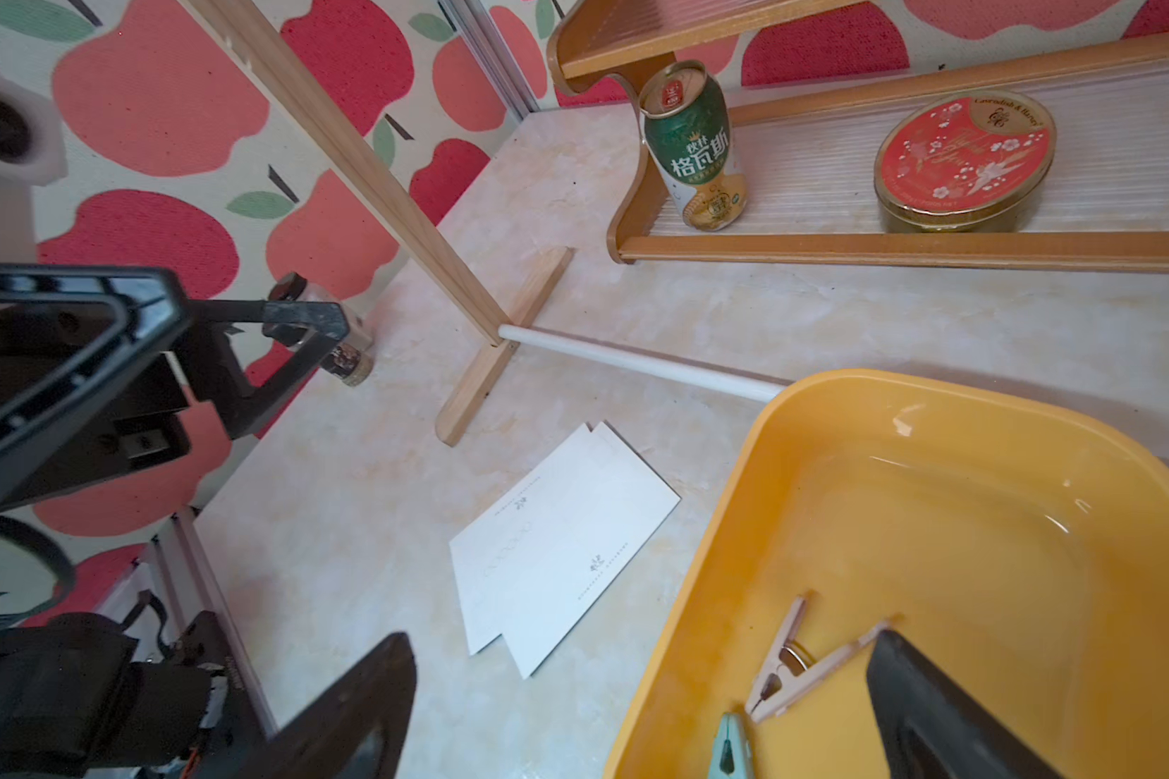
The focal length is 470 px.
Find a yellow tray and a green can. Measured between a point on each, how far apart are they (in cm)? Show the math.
Yellow tray: at (969, 509), depth: about 24.1 cm
Green can: at (687, 127), depth: about 34.7 cm
Difference in the image plane: about 27.0 cm
Depth difference = 34.7 - 24.1 = 10.6 cm
Total distance = sqrt(difference in the image plane^2 + depth difference^2) = sqrt(27.0^2 + 10.6^2) = 29.0 cm
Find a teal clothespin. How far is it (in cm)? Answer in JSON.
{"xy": [729, 768], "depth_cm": 22.4}
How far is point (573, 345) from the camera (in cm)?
40.9
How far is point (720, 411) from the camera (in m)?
0.339
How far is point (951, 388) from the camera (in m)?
0.219
